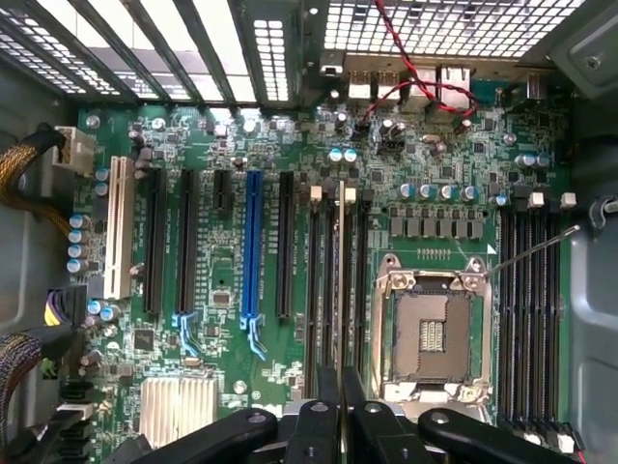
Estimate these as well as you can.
### Which one is closer up, pixel <596, 27> or pixel <479, 158>?
pixel <596, 27>

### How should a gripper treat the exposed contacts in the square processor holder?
Avoid touching them; they're easily damaged.

### Estimate how far from the lens pixel <363, 352> is.
around 239 mm

### Estimate how far from the lens pixel <391, 420> is.
around 95 mm

### Say the depth of the empty CPU socket at <430, 330>.
around 244 mm

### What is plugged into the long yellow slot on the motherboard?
The brightly coloured long slot is blue, not yellow, and no card is plugged into it.

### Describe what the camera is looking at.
The camera looks into an open computer case at a green circuit board with slots, capacitors, a silver heatsink and a processor holder. Bundles of cables run along the left side, and perforated metal panels line the top. Black gripper parts reach in from the bottom edge.

